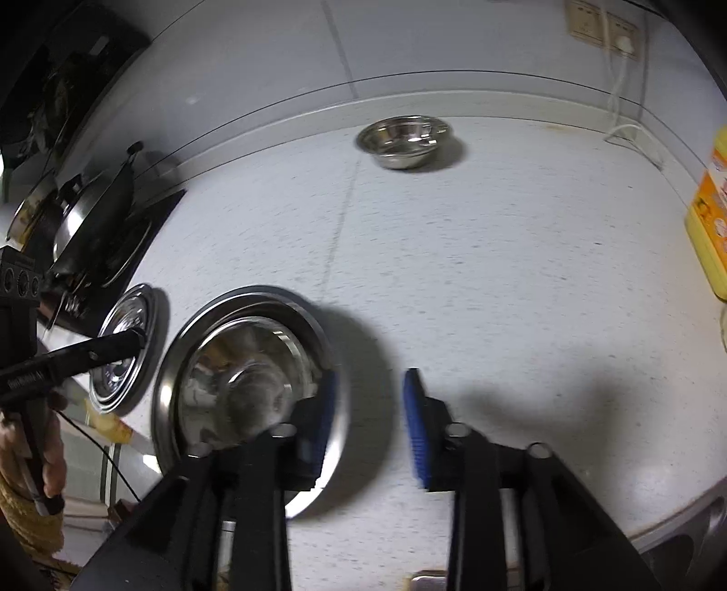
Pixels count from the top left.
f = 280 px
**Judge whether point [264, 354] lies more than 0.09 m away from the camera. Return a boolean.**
true

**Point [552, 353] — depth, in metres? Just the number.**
0.168

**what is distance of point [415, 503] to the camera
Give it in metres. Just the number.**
0.142

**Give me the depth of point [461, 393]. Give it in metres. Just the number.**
0.173

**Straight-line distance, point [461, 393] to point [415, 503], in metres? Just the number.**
0.080

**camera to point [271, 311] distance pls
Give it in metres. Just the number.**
0.195

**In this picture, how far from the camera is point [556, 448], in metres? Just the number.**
0.134

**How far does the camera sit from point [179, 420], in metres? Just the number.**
0.177

